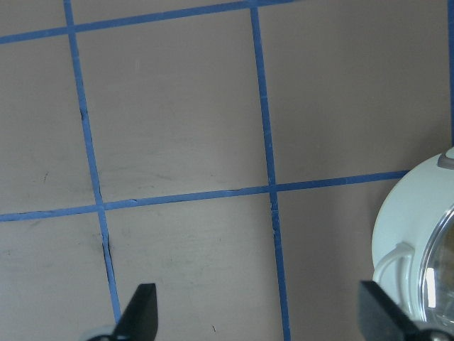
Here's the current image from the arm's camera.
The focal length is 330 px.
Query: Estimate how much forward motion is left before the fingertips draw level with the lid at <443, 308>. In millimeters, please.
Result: 192 millimeters
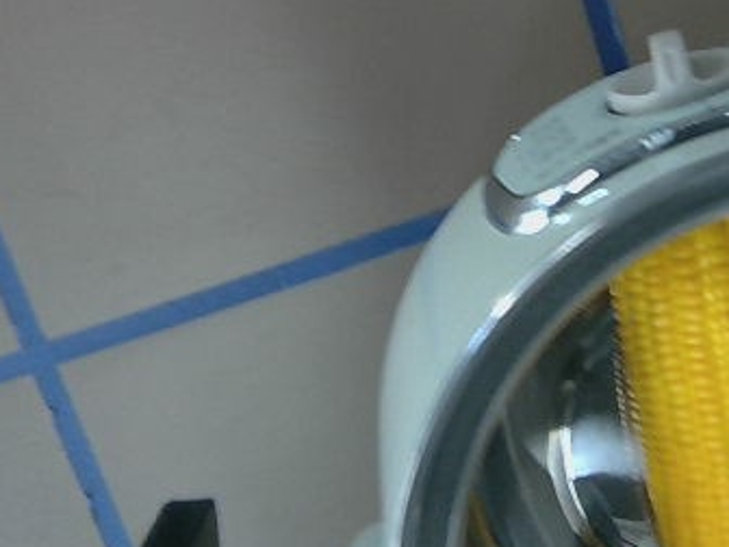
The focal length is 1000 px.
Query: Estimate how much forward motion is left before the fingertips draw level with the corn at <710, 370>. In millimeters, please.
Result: 129 millimeters
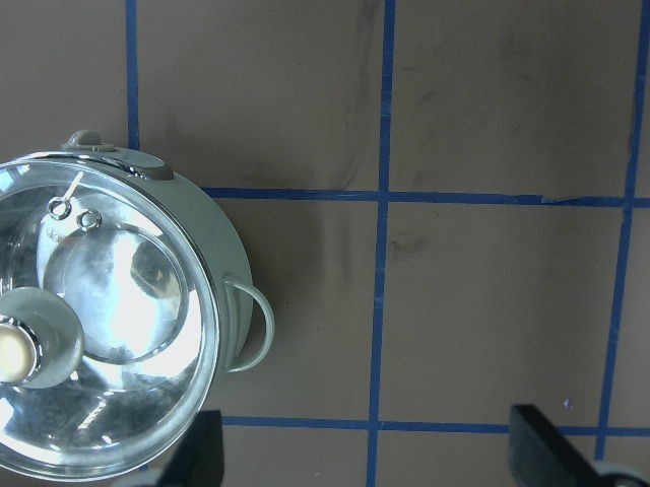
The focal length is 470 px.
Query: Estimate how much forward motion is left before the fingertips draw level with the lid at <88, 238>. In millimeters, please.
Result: 251 millimeters
